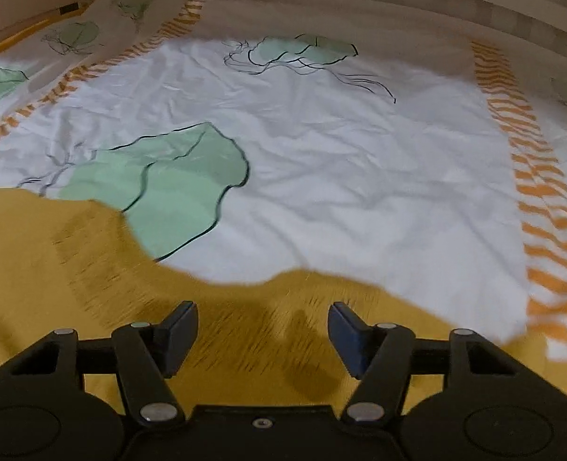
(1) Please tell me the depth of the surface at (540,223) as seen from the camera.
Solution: 11 inches
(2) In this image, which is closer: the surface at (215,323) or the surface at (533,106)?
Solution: the surface at (215,323)
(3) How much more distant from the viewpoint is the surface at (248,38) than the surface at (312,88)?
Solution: 11 inches
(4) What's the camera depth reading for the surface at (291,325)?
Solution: 8 inches
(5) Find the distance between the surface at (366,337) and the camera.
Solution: 4 inches
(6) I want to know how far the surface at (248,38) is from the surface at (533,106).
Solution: 26 inches
